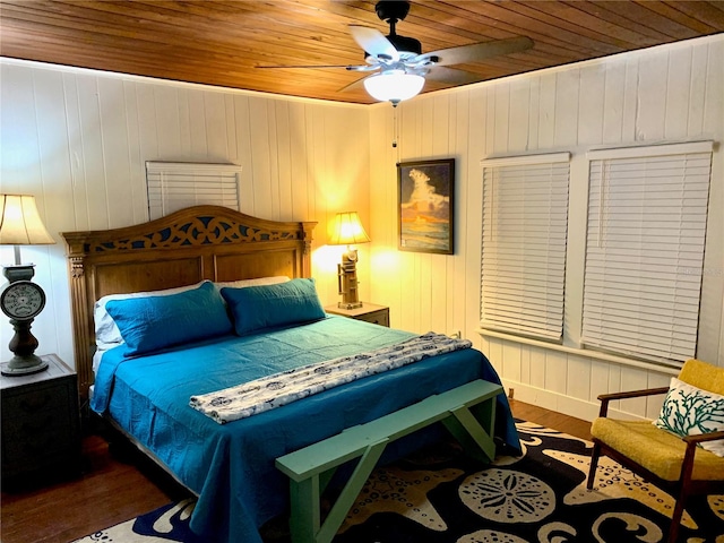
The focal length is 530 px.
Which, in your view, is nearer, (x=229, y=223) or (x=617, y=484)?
(x=617, y=484)

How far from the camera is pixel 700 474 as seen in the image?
2328mm

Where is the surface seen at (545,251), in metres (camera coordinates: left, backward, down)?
(-1.35, -3.87, -0.15)

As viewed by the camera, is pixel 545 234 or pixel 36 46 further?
pixel 545 234

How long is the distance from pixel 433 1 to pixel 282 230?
2496 millimetres

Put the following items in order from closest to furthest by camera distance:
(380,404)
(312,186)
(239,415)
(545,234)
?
(239,415), (380,404), (545,234), (312,186)

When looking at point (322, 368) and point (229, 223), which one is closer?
point (322, 368)

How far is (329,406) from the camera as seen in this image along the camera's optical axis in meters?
2.49

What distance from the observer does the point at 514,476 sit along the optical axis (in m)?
2.97

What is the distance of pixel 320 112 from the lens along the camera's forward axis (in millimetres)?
4703

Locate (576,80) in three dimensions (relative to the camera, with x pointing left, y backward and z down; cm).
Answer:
(-147, -360, -130)

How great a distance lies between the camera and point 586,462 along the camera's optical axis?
3.13 meters

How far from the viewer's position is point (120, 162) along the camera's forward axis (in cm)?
362

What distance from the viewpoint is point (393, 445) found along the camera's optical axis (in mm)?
2842

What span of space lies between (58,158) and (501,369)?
140 inches

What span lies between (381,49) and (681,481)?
227 cm

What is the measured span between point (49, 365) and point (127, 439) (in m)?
0.64

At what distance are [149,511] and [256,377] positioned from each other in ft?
2.80

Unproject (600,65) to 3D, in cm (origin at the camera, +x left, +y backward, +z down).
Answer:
(-157, -346, -136)

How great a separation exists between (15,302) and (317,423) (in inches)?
75.3

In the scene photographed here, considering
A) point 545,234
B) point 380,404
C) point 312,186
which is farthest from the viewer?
point 312,186

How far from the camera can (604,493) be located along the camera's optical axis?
2.79m

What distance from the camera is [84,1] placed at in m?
2.25
